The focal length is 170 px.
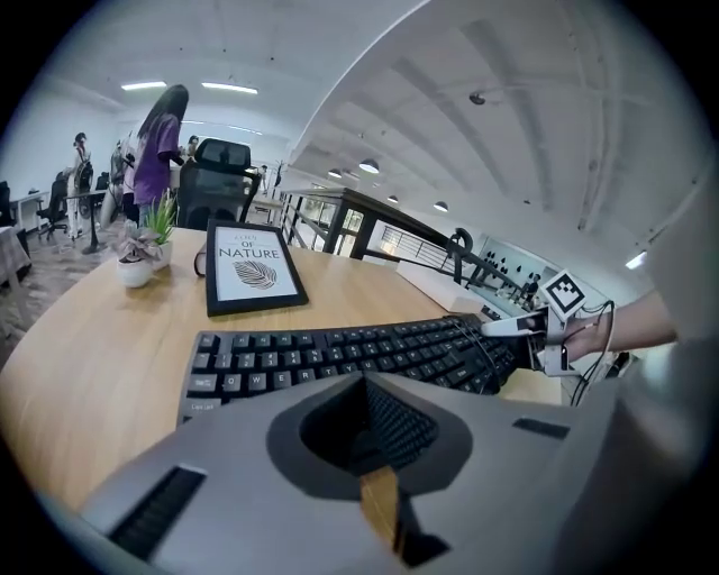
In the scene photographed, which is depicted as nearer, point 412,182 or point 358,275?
point 358,275

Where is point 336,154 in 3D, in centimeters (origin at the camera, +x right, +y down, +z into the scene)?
(-83.9, -500.8, 531.6)

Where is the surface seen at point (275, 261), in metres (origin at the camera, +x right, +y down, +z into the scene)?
(-0.153, -0.049, 0.290)

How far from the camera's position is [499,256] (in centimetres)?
488.8

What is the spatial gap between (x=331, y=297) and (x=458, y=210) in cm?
692.2

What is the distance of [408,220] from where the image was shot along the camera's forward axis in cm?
83.3

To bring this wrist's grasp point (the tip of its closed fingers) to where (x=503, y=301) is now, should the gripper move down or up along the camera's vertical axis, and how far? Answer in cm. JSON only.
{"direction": "down", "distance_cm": 8.6}

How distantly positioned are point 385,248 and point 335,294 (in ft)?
24.647

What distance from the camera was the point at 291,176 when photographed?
18.722 ft

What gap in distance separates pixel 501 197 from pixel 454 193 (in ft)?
5.794

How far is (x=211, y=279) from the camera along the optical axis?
7.58 inches

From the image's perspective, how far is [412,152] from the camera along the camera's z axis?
398.5cm

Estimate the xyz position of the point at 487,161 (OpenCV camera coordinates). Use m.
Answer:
(3.129, -3.102, 2.934)

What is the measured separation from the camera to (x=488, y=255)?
17.167 feet

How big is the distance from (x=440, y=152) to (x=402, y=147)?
109.7cm

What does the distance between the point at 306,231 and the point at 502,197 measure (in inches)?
309.93

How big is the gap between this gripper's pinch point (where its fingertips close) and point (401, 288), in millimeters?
469

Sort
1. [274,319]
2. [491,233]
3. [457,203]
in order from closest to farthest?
[274,319] → [491,233] → [457,203]

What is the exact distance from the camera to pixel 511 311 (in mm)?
1135

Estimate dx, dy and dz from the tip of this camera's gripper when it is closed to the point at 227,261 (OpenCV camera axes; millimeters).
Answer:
(-219, -96, 119)

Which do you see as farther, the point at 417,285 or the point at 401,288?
the point at 417,285

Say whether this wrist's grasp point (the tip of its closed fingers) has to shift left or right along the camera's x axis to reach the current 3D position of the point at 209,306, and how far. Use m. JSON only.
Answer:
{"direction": "left", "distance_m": 0.198}

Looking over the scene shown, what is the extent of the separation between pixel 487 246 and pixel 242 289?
7192 millimetres

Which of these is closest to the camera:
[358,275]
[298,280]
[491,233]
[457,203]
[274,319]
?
[274,319]

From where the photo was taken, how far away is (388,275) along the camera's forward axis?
25.35 inches

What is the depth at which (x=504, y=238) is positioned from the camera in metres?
4.327
